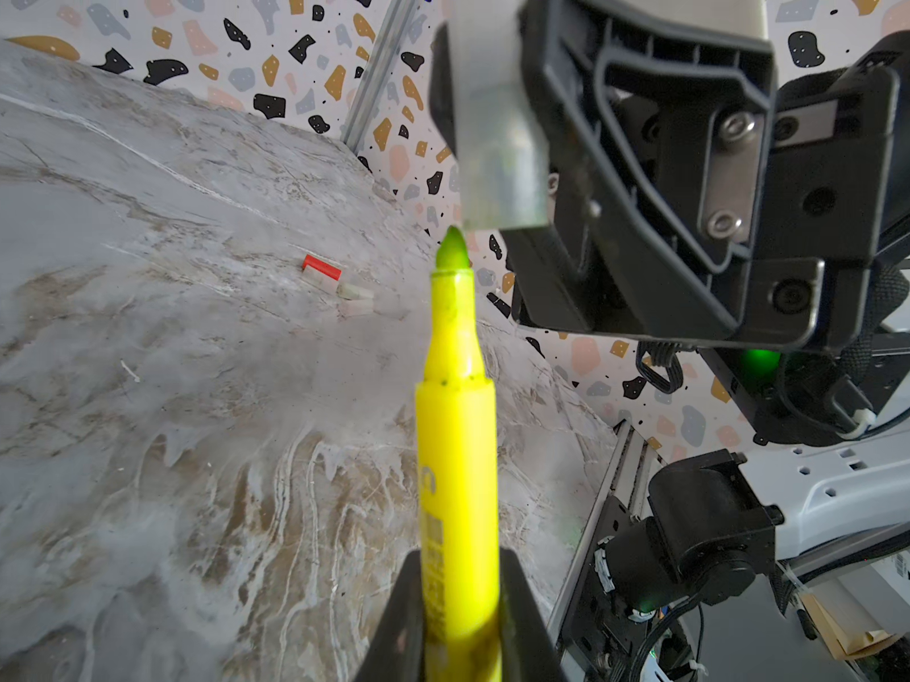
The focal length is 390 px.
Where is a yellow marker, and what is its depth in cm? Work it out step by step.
Location: (457, 418)
Opposite edges: (418, 455), (496, 453)
Apparent size = √((496 − 418)² + (455 − 453)²) = 78 px
Physical size ≈ 1.3 cm
Depth = focal length × physical size ÷ apparent size = 390 × 1.3 ÷ 78 = 6.5 cm
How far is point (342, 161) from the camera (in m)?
0.670
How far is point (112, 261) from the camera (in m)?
0.285
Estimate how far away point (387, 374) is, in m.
0.380
